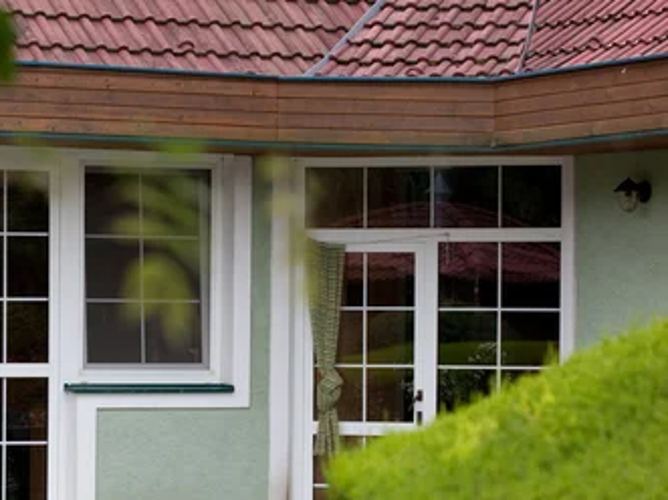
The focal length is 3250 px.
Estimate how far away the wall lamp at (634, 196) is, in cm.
2203.3
